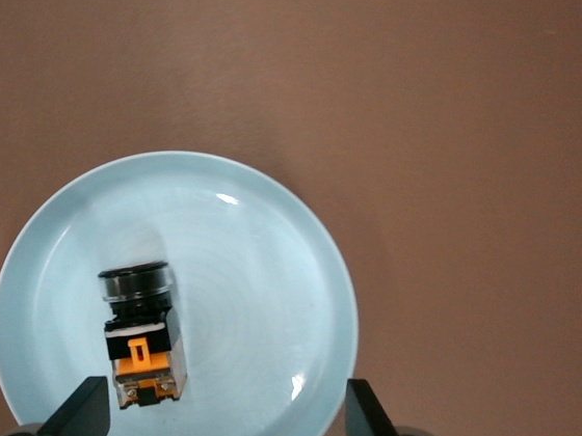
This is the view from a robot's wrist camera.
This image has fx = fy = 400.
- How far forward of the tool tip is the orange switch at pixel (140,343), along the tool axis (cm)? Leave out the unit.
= 2.5
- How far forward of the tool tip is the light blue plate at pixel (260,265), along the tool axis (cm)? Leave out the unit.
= 6.1
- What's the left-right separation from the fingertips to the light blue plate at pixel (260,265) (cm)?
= right by 1.4
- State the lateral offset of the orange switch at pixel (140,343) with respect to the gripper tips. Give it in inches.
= left by 1.6
